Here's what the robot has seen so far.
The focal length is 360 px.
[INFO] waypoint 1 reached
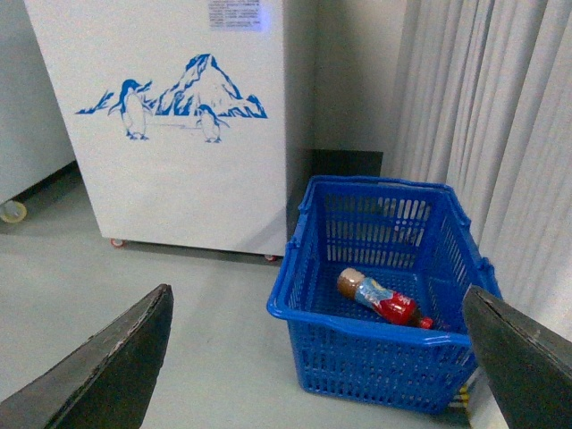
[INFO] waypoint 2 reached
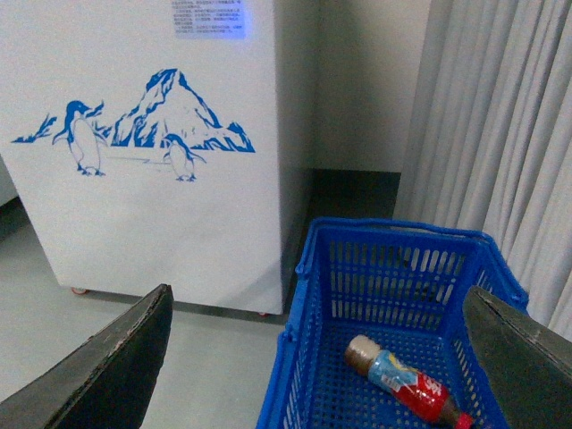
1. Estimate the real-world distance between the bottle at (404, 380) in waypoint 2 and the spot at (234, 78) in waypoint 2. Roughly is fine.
542 mm
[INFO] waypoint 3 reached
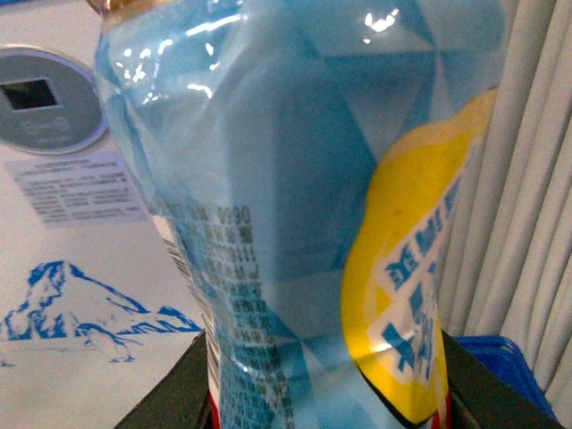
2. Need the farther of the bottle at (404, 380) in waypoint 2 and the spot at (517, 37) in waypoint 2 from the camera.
the bottle at (404, 380) in waypoint 2
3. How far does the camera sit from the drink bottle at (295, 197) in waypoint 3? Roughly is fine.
57 mm
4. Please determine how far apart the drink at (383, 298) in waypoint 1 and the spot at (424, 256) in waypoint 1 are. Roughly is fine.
179 mm
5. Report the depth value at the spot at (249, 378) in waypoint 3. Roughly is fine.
63 mm
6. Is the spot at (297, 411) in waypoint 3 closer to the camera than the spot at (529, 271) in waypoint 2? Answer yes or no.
yes
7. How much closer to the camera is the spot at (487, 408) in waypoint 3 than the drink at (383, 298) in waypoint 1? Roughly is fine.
662 mm
